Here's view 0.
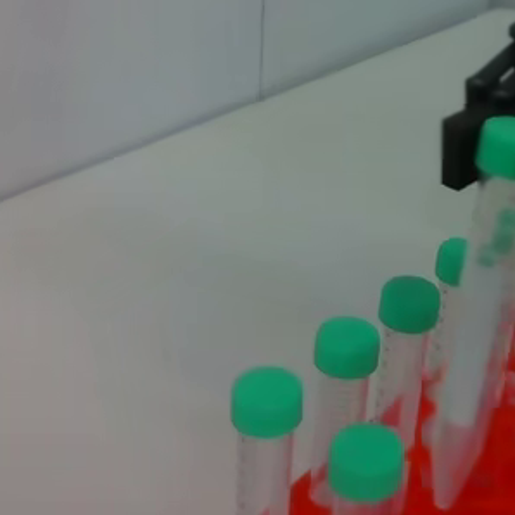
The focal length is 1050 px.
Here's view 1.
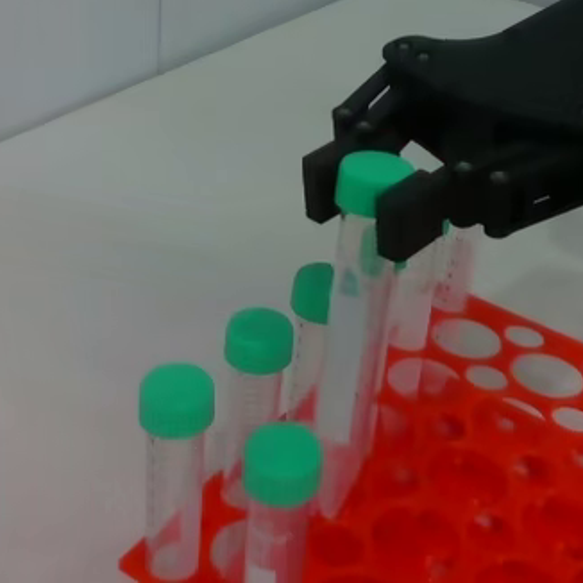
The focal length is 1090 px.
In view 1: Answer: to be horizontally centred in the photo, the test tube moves right.
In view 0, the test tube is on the right.
